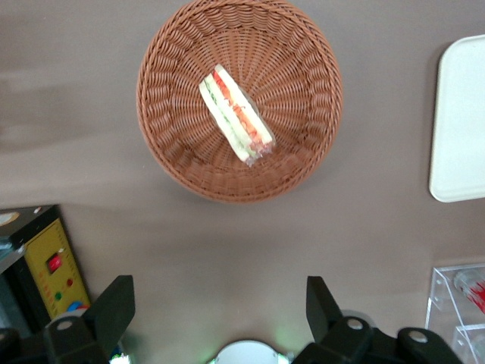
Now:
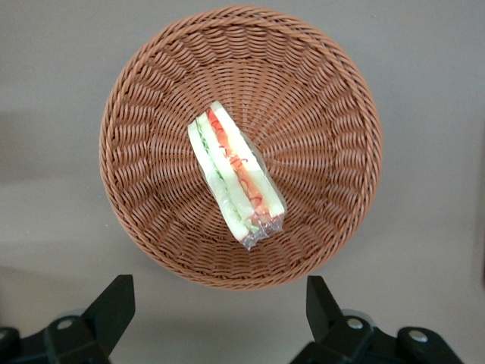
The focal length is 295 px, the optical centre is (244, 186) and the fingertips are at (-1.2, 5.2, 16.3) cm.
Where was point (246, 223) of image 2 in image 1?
[247, 149]
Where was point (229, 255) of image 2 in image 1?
[237, 181]
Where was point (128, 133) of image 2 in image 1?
[155, 94]
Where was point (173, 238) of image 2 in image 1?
[195, 171]
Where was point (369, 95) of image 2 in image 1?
[331, 51]
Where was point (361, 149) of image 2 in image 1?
[328, 92]
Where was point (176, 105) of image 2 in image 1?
[188, 69]
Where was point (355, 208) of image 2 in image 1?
[325, 137]
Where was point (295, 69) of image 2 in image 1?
[276, 33]
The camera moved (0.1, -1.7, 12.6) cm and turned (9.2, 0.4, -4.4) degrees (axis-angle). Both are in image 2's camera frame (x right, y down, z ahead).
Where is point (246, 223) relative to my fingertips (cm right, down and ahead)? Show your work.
In image 1: (247, 149)
Lens distortion: small
Corrected for the turn = (247, 149) rotated by (-9.2, -0.4, 4.4) degrees = (246, 197)
Disparity in y = 197 - 223 = -26 px
Pixels from centre = 197 - 186 = 11 px
Depth = (focal length * move down - pixels from centre * move ahead) / disparity = (295 * (-1.7) - 11 * 12.6) / (-26) = (-501.5 - 138.6) / (-26) = -640.1 / (-26) = 24.6 cm
Right of the camera = (x - centre x) * depth / focal length = (246 - 244) * 24.6 / 295 = 0.2 cm
Down from the camera = (y - centre y) * depth / focal length = (223 - 186) * 24.6 / 295 = 3.1 cm
From the fingertips = (right, down, depth) - fingertips = (0.2, 3.1, 24.6) - (-1.2, 5.2, 16.3) = (1.4, -2.1, 8.3) cm
Would the fingertips close on that exact spot? no
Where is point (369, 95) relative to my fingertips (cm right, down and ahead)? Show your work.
In image 1: (331, 51)
Lens distortion: small
Corrected for the turn = (331, 51) rotated by (-9.2, -0.4, 4.4) degrees = (332, 111)
Disparity in x = 332 - 369 = -37 px
Pixels from centre = 332 - 244 = 88 px
Depth = (focal length * move right - pixels from centre * move ahead) / disparity = (295 * 0.1 - 88 * 12.6) / (-37) = (29.5 - 1108.8) / (-37) = -1079.3 / (-37) = 29.2 cm
Right of the camera: about 12.5 cm
Down from the camera: about -9.1 cm
From the fingertips = (right, down, depth) - fingertips = (12.5, -9.1, 29.2) - (-1.2, 5.2, 16.3) = (13.7, -14.3, 12.9) cm
Would the fingertips close on that exact spot? no
